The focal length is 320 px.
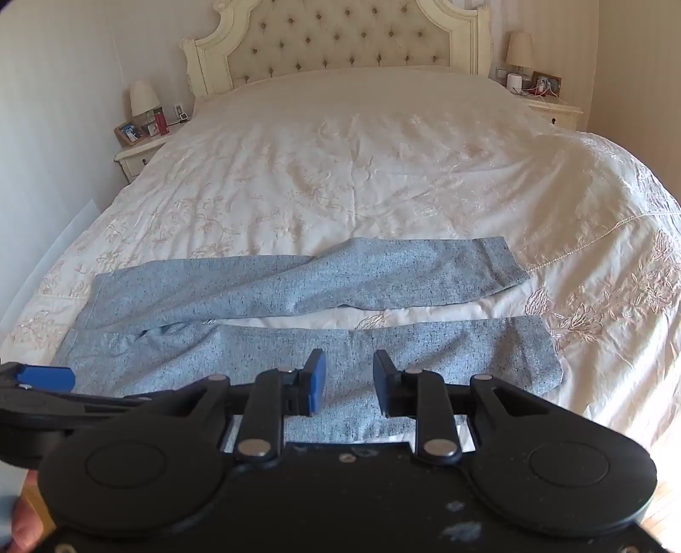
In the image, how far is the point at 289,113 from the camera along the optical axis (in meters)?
1.234

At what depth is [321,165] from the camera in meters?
0.835

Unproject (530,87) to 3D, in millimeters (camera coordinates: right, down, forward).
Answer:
(1214, -1305, 1590)

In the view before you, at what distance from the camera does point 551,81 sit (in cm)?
154.2

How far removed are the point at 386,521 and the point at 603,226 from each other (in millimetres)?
624

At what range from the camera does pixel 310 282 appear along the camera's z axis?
1.625 ft

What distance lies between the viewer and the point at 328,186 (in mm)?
747

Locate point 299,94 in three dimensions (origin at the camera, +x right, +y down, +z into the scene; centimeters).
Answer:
(-25.2, -93.4, 138.3)

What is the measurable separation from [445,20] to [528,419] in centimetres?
216.2

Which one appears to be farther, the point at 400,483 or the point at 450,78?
the point at 450,78

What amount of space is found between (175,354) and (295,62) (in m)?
1.852

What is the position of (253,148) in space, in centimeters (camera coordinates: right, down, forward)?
(-34.1, -46.5, 101.1)

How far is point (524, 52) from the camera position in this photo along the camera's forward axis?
1410mm

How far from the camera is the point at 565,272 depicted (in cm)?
44.7

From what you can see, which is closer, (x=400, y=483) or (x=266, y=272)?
(x=400, y=483)

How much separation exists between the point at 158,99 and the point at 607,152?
2.501 meters

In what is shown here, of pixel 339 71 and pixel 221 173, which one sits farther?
pixel 339 71

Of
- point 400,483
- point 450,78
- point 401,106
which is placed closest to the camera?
point 400,483

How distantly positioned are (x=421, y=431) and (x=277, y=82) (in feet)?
6.405

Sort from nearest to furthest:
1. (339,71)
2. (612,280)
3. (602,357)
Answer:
(602,357)
(612,280)
(339,71)

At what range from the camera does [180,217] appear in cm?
73.9

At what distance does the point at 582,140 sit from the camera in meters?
0.614

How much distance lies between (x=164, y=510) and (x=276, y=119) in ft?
4.613
